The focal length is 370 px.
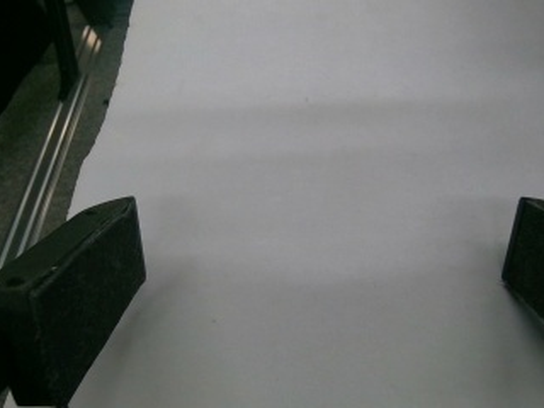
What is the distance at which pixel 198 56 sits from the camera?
16.7 centimetres

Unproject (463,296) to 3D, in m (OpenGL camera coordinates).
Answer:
(0.051, -0.025, -0.096)

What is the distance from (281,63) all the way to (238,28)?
0.107 ft

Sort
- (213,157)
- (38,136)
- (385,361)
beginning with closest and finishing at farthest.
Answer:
(385,361)
(213,157)
(38,136)

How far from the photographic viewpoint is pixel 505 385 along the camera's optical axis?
93 mm

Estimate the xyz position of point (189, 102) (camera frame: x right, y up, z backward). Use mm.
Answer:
(-34, 42, -154)

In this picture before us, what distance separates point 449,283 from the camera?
0.107 m

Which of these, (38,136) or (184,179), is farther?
(38,136)

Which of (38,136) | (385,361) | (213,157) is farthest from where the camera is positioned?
(38,136)

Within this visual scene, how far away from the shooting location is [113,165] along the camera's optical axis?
141 millimetres

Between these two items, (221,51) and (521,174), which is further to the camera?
(221,51)

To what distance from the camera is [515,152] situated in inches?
4.84

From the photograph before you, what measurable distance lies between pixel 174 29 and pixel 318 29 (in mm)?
69

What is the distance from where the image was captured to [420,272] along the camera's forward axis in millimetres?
109

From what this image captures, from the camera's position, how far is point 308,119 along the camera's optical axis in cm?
14.2

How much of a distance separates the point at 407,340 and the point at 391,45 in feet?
0.391

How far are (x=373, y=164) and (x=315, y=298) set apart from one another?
0.052 m

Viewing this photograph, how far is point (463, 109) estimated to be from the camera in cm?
13.4

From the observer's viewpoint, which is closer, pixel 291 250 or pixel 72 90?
pixel 291 250

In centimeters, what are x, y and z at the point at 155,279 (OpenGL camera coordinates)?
(-3.2, -2.1, -10.2)

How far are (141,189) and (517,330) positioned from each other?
4.55 inches

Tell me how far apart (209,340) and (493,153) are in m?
0.112

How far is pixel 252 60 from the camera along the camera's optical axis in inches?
6.34
